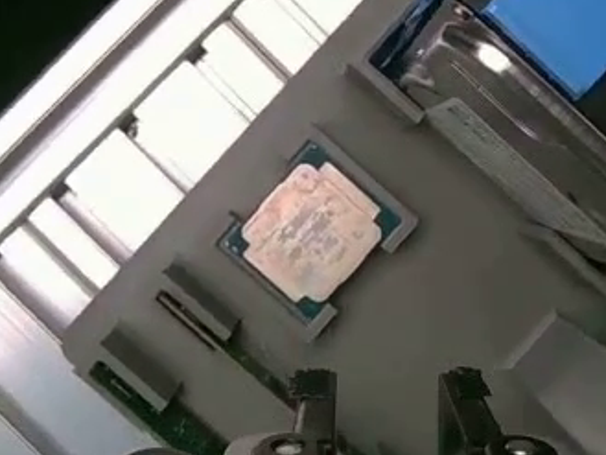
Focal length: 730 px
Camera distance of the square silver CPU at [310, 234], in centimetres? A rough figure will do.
Close to 28 cm.

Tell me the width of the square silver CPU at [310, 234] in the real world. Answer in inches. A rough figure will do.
I'd put it at 2 in.

